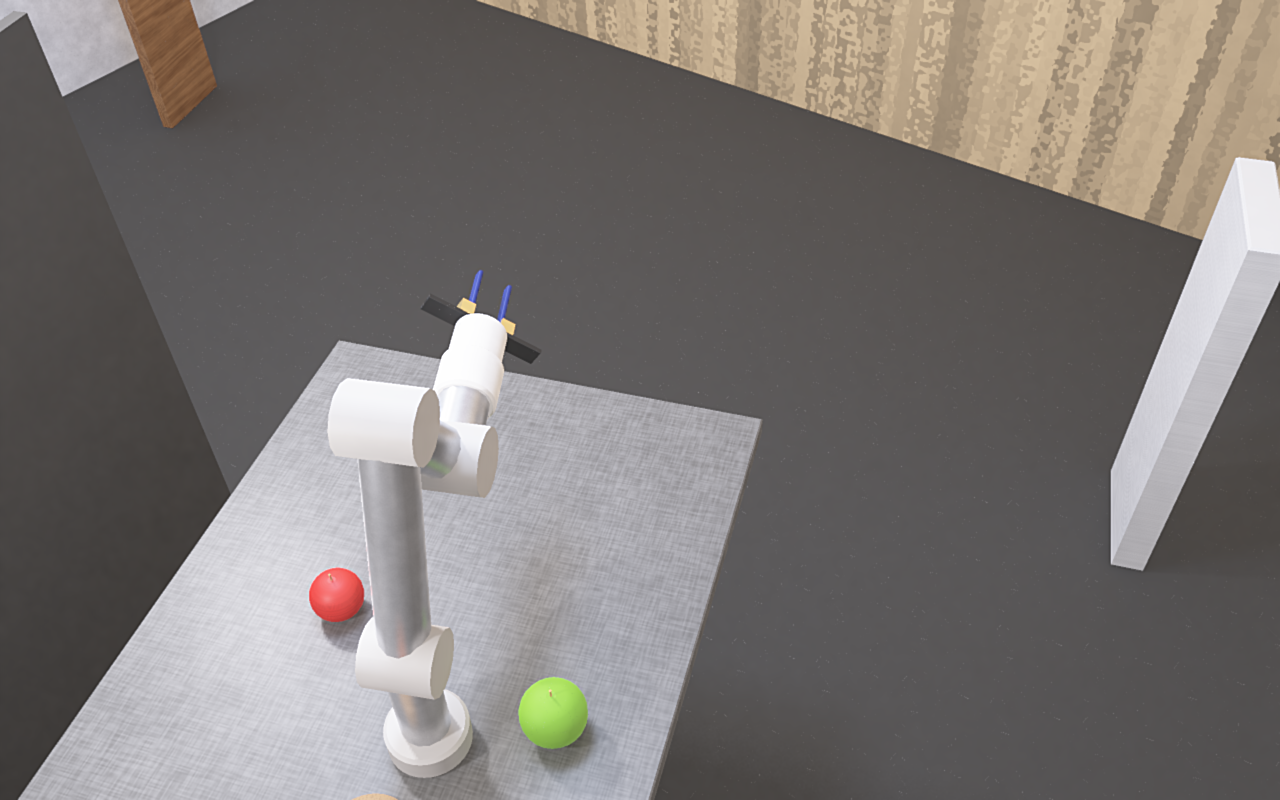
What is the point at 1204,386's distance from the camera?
1.96 metres

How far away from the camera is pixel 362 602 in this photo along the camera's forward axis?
135.0cm

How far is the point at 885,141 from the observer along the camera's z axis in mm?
3444

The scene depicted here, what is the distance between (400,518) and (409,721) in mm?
265

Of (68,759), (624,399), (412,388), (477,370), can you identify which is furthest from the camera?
(624,399)

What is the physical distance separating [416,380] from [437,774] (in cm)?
61.6

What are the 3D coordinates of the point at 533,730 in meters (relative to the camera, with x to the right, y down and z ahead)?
(-0.111, 0.344, 1.199)

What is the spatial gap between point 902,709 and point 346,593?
3.887 ft

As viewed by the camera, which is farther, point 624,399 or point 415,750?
point 624,399

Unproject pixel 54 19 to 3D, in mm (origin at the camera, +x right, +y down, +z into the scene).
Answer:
(-1842, -1197, 3622)

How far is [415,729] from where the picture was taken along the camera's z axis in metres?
1.18

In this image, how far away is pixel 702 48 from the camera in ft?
12.08

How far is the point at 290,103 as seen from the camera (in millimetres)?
3682

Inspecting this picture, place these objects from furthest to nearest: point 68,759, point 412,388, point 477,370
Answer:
point 68,759 > point 477,370 > point 412,388

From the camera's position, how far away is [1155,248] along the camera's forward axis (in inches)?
120.07

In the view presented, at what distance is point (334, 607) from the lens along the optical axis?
4.334ft

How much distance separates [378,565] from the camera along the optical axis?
3.441 feet

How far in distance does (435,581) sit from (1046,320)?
1.97m

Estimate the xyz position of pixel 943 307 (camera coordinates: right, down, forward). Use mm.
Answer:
(765, -233, 2902)

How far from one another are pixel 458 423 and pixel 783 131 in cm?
261.0

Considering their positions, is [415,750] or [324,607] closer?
[415,750]

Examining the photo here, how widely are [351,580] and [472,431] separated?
1.170 ft
